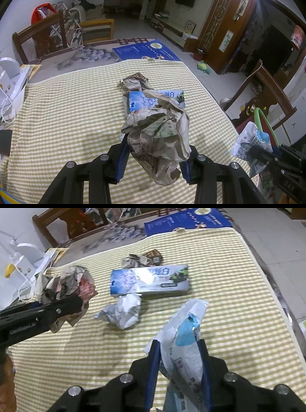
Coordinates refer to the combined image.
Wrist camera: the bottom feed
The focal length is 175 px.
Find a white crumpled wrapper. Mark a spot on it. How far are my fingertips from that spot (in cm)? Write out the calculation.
Where the fingertips would meet: pixel (180, 348), depth ≈ 12.9 cm
White crumpled wrapper: pixel (123, 312), depth ≈ 28.0 cm
Forward = object depth - fingertip depth = 28.0 - 12.9 = 15.1 cm
Right of the fingertips ≈ -9.3 cm
Down from the fingertips ≈ -1.8 cm
Total distance = √(forward² + right² + down²) = √(15.1² + (-9.3)² + (-1.8)²) = 17.8 cm
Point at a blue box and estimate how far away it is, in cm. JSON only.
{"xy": [150, 281], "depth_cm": 31.0}
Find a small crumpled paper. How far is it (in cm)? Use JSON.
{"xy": [142, 259], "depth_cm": 34.5}
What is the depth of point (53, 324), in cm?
15.7
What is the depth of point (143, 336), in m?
0.299
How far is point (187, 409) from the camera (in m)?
0.092
